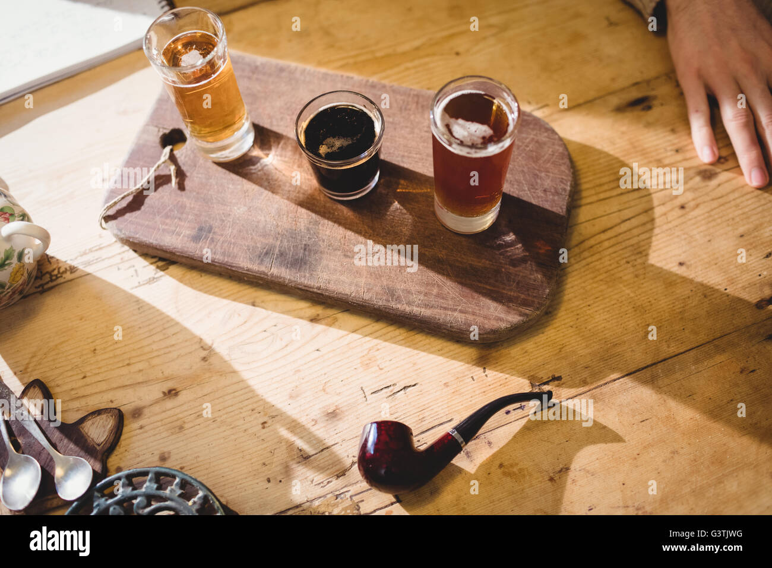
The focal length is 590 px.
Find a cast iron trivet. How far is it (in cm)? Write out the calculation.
Location: (149, 495)
Edge pixels: (69, 508), (234, 513)
Size in pixels = sqrt((234 - 69)**2 + (513 - 508)**2) = 165 px
True size ~ 10.9 cm
Distance = focal length * true size / size in pixels = 590 * 10.9 / 165 = 39.0 cm
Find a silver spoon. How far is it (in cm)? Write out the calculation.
Location: (65, 466)
Edge pixels: (26, 415), (84, 492)
Size in pixels = sqrt((84 - 26)**2 + (492 - 415)**2) = 96 px
True size ~ 6.5 cm
Distance = focal length * true size / size in pixels = 590 * 6.5 / 96 = 39.9 cm
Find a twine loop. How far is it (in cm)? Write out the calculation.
Location: (142, 183)
Edge pixels: (99, 218), (170, 160)
Size in pixels = sqrt((170 - 99)**2 + (218 - 160)**2) = 92 px
True size ~ 7.4 cm
Distance = focal length * true size / size in pixels = 590 * 7.4 / 92 = 47.5 cm
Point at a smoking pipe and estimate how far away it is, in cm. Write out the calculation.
Location: (416, 464)
Edge pixels: (359, 472), (550, 393)
Size in pixels = sqrt((550 - 359)**2 + (472 - 393)**2) = 207 px
True size ~ 13.2 cm
Distance = focal length * true size / size in pixels = 590 * 13.2 / 207 = 37.6 cm
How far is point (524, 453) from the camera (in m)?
0.400
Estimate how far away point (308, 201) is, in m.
0.460
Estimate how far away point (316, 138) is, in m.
0.434
